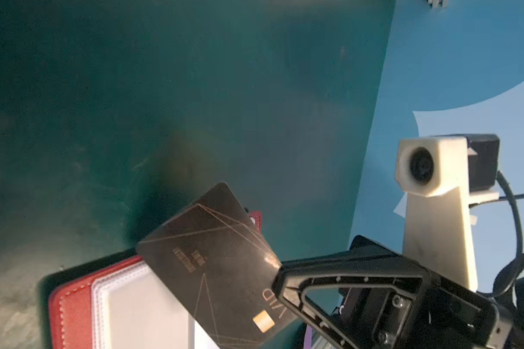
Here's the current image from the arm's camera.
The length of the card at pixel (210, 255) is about 3.0 in.
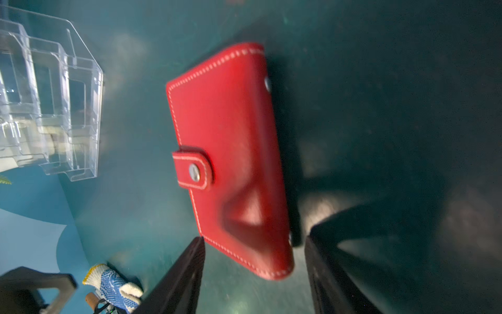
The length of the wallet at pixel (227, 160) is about 4.1 in.
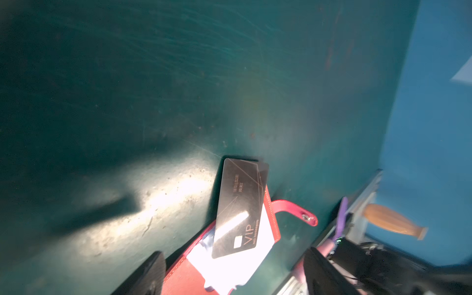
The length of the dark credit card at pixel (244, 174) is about 3.6 in.
